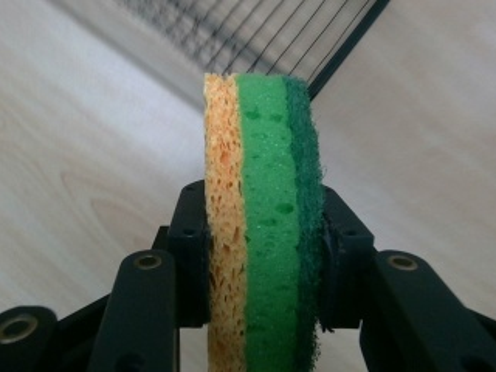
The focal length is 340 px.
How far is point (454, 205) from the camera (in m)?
0.24
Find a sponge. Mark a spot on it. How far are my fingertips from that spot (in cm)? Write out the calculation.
Where the fingertips would meet: pixel (253, 205), depth ≈ 11.2 cm
Sponge: pixel (262, 174), depth ≈ 7.9 cm
Forward = object depth - fingertip depth = 7.9 - 11.2 = -3.3 cm
Right of the fingertips ≈ -0.1 cm
Down from the fingertips ≈ -0.9 cm
Straight-line distance = √(forward² + right² + down²) = √((-3.3)² + (-0.1)² + (-0.9)²) = 3.4 cm
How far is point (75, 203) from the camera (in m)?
0.23
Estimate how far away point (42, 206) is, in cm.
23.0
